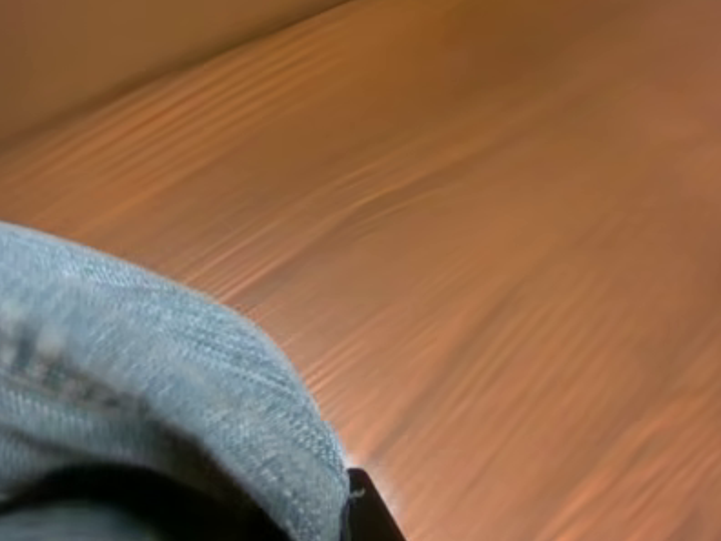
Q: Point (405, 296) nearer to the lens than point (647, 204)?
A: Yes.
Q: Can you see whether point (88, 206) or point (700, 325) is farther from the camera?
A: Point (700, 325).
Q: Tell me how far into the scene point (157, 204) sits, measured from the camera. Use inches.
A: 14.0 inches.
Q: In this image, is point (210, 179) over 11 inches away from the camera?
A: Yes.
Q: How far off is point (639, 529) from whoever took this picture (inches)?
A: 13.8 inches.
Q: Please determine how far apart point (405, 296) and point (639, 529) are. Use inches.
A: 7.6 inches.
